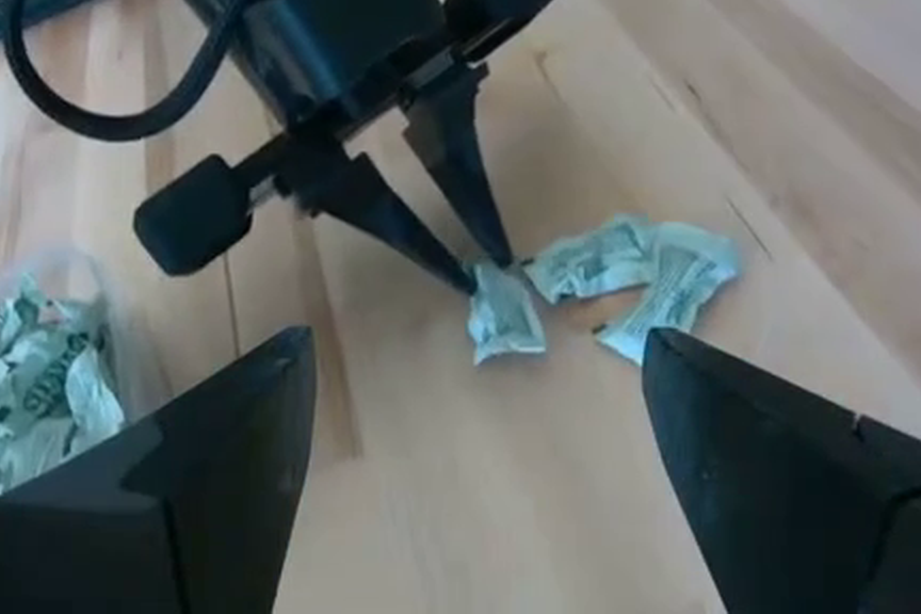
From the tips of the fingers, how far forward along the approach axis is the packet in centimetres? Use a full sentence. Answer: Looking down the gripper's axis, the fingertips are behind the packet by 13.3 cm.
Hey, is the hand aimed at the packet to within about 3 cm? Answer yes or no. Answer: No.
